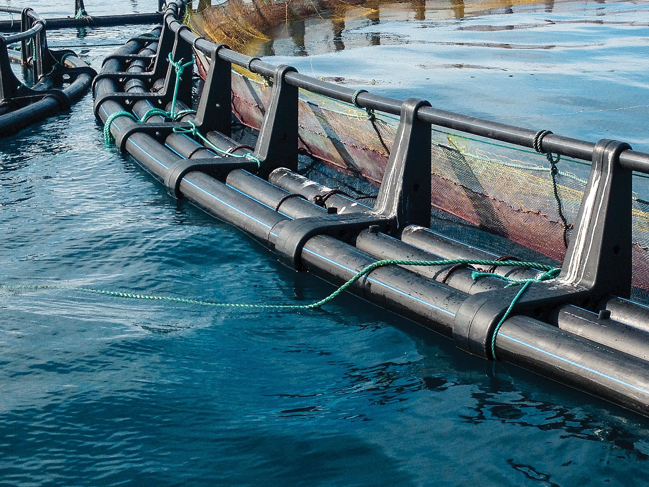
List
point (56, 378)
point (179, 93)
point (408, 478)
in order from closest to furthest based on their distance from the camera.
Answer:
point (408, 478), point (56, 378), point (179, 93)

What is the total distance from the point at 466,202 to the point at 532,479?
343 centimetres

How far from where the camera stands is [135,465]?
4.81 m

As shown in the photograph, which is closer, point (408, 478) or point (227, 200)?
point (408, 478)

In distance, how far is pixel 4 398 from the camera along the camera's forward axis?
552 centimetres

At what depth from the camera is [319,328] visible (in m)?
6.42

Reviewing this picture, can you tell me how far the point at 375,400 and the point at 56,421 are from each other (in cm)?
171

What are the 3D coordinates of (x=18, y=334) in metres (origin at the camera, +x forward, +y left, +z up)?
(6.36, 1.95, -0.58)

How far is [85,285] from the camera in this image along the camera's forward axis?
726 cm

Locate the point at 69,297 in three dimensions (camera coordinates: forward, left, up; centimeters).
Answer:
(699, 180, -38)

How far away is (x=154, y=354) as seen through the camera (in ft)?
19.9

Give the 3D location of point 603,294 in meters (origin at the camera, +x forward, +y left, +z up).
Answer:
(5.74, -1.76, -0.33)

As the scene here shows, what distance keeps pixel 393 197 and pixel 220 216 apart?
70.2 inches

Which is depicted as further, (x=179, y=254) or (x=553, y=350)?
(x=179, y=254)

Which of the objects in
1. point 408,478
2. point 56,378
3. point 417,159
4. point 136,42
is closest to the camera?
point 408,478

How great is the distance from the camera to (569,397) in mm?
5231

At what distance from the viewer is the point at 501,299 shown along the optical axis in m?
5.64

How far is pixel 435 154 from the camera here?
25.2ft

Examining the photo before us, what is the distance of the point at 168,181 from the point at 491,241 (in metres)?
3.47

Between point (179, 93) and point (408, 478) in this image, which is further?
point (179, 93)

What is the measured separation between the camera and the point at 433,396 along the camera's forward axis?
5.37 m

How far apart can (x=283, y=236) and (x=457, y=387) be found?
2.39 metres

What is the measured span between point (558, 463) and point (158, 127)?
7.58 meters
